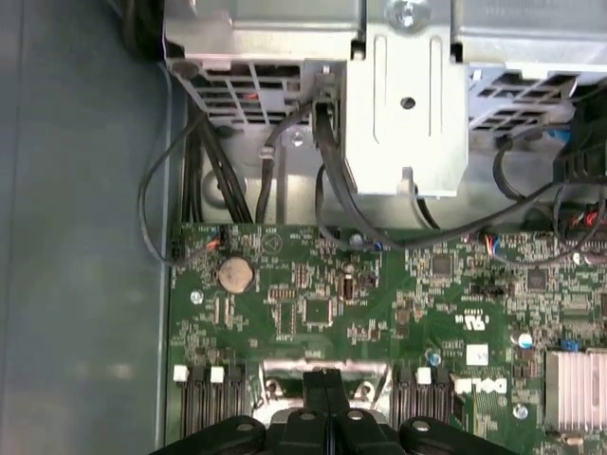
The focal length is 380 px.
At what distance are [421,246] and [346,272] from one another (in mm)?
46

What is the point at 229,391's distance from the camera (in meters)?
0.220

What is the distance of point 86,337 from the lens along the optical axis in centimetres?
14.2

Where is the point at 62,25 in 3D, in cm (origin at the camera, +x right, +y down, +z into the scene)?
(-7.6, -6.5, 11.7)

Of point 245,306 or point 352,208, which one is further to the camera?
point 245,306

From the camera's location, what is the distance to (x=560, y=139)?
23.6 cm

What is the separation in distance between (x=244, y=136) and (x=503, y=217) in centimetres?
16.5

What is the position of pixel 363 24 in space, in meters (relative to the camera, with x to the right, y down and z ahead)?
(0.025, -0.083, 0.149)

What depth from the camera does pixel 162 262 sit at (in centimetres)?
19.8

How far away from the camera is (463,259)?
226mm

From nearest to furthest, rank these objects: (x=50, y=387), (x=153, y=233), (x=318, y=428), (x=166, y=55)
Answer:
1. (x=318, y=428)
2. (x=50, y=387)
3. (x=166, y=55)
4. (x=153, y=233)

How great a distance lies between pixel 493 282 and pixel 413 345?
61 mm

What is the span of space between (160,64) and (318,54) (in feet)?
0.338

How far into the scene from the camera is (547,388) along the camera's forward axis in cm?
21.9

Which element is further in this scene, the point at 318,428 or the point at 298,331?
the point at 298,331

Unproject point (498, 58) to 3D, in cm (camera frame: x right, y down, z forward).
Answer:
(7.9, -7.0, 15.0)

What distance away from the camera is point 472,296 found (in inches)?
8.86

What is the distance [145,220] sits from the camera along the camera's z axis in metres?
0.189

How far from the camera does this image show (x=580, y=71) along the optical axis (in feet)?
0.501

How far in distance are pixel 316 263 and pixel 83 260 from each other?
0.411 feet

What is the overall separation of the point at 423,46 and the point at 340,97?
37mm

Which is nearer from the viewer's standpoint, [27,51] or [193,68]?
[27,51]

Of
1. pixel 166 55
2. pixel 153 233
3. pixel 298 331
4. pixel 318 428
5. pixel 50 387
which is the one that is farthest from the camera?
pixel 298 331
